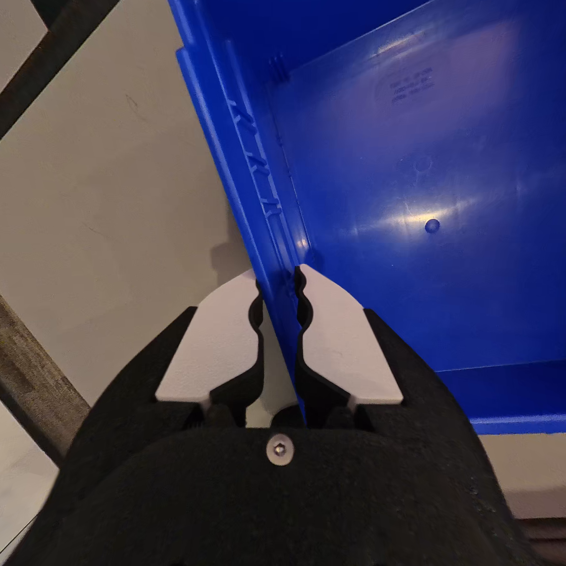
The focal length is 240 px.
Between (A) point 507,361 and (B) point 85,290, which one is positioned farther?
(B) point 85,290

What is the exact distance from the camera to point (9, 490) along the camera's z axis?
63.26 inches

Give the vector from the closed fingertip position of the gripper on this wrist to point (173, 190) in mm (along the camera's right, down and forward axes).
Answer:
(-98, -75, 69)

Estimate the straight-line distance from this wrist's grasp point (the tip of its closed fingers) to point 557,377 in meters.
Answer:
0.219

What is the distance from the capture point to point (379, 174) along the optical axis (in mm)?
173

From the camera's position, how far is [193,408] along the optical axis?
0.061 m

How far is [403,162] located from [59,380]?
2227 millimetres

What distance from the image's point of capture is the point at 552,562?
24.9cm

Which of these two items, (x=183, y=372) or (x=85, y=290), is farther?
(x=85, y=290)

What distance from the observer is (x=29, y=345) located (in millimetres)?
1524

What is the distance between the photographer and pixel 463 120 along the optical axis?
154 mm

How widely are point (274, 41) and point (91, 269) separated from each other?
0.893ft

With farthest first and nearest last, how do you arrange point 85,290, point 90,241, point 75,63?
1. point 85,290
2. point 90,241
3. point 75,63

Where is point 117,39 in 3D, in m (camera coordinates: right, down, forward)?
(-0.128, -0.189, 0.184)

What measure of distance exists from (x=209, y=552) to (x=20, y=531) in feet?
9.443

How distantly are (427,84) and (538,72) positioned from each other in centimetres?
5.9

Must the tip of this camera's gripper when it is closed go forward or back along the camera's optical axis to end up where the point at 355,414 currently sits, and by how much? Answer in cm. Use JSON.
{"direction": "back", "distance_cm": 8.2}

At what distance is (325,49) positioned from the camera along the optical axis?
15.4cm

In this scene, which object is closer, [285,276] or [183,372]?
[183,372]

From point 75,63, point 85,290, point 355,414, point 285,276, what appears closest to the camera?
point 355,414

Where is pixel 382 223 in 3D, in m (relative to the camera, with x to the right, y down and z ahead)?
(0.076, -0.046, 0.182)

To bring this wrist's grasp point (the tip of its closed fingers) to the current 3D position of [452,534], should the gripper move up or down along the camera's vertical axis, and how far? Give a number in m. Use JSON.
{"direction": "down", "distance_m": 0.050}

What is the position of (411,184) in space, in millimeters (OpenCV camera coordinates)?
(92, -71, 170)

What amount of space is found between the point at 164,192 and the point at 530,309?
1.027 feet

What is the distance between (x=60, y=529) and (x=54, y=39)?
1.056 feet

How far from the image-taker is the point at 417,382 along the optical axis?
0.222 ft

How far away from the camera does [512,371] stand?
0.621 feet
